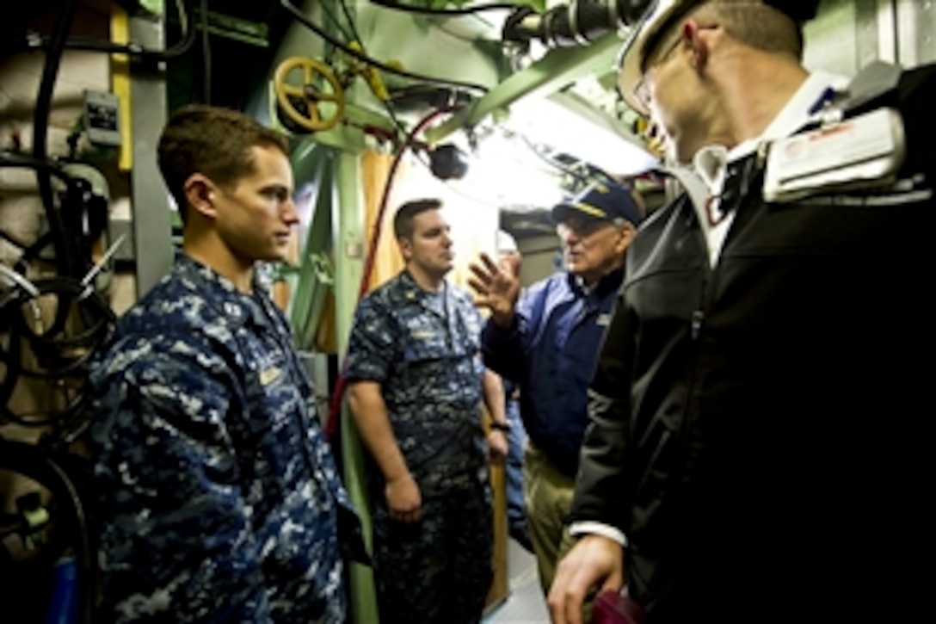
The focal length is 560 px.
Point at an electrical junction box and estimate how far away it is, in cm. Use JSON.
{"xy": [102, 118], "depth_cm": 118.1}
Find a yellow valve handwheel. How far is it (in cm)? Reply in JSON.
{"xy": [309, 93], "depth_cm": 153.0}
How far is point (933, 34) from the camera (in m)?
0.890
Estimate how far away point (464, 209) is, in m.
2.147
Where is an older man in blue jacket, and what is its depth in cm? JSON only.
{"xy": [557, 348], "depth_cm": 163.0}
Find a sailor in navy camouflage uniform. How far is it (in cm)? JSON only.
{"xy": [217, 418], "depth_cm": 92.1}
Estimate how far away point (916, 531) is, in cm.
70.3
